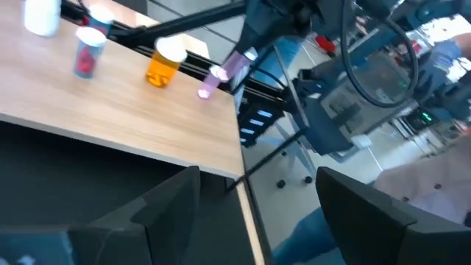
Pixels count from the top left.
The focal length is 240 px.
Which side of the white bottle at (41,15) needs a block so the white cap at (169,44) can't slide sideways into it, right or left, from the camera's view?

right

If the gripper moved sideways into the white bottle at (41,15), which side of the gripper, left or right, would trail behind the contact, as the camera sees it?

right

